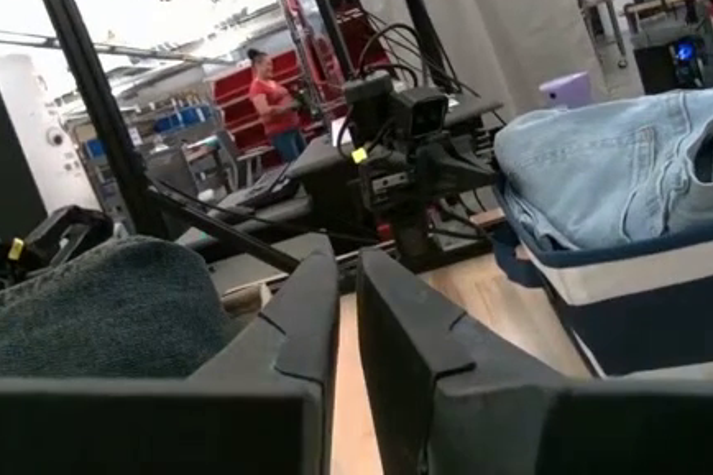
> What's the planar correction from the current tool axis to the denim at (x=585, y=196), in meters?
0.226 to the right, 0.104 down
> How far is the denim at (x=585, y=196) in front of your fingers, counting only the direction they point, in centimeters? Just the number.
29.9
